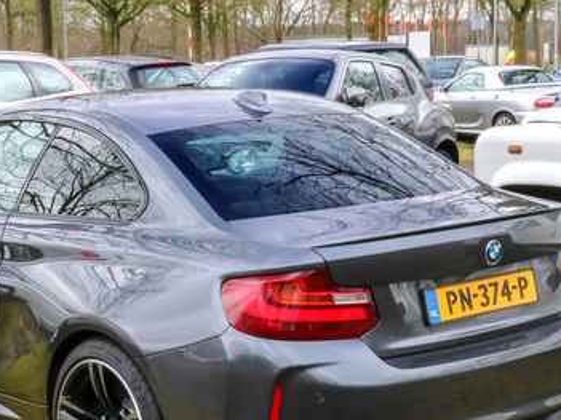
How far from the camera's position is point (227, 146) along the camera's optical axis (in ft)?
13.3

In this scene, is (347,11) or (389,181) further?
(347,11)

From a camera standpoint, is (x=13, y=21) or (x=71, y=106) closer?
(x=71, y=106)

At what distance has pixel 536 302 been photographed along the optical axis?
3868 millimetres

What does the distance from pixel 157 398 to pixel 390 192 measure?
1.12 m

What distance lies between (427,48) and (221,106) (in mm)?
53223

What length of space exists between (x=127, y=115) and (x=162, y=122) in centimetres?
16

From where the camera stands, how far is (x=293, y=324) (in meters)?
3.30

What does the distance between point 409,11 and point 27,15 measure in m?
17.3

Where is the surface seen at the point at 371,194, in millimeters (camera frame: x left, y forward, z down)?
(-315, 3929, -55)

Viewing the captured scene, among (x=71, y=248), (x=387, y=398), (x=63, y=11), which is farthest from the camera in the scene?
(x=63, y=11)

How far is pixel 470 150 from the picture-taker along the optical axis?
1985 centimetres

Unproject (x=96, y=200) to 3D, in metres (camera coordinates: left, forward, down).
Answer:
(0.67, 4.05, -0.04)

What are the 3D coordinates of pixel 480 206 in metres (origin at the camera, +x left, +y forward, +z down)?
(-0.69, 3.95, -0.01)

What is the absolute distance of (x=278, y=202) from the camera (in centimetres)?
376

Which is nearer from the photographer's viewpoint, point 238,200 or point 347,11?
point 238,200

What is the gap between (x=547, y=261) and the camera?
13.0 ft

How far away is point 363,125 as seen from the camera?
181 inches

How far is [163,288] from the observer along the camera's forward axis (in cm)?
355

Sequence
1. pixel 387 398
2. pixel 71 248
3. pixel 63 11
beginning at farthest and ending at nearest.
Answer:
pixel 63 11, pixel 71 248, pixel 387 398

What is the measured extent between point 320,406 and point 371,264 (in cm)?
45

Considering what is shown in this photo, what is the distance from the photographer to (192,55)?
1213 inches

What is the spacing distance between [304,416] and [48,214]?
1.41 metres
